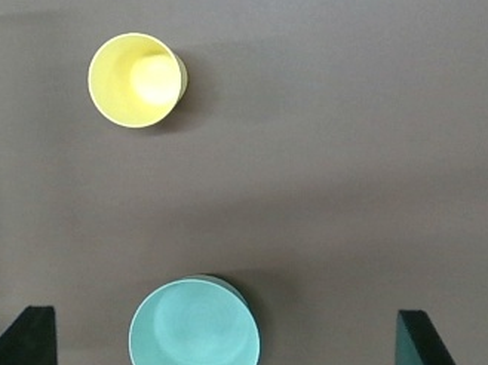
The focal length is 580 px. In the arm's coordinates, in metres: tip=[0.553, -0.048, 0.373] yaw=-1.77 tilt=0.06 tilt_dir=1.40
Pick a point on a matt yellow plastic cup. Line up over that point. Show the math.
Matt yellow plastic cup: pixel (137, 79)
Spot straight below the gripper: (279, 130)
Error right in the picture ≈ -0.131 m
Error up in the picture ≈ 0.051 m
Picture right, in the arm's axes = (cos(yaw), sin(yaw)) = (cos(-1.77), sin(-1.77)) = (-0.198, -0.980)
Picture up, in the arm's axes = (-sin(yaw), cos(yaw)) = (0.980, -0.198)
Move = error right × picture right + error up × picture up = -0.131 × (-0.198, -0.980) + 0.051 × (0.980, -0.198) = (0.076, 0.118) m
Goal = tip + move = (0.553, -0.048) + (0.076, 0.118) = (0.629, 0.070) m
Length of the move = √(0.076² + 0.118²) = 0.140 m
Already lined up (within 0.02 m)? 0.140 ≥ 0.02, so no
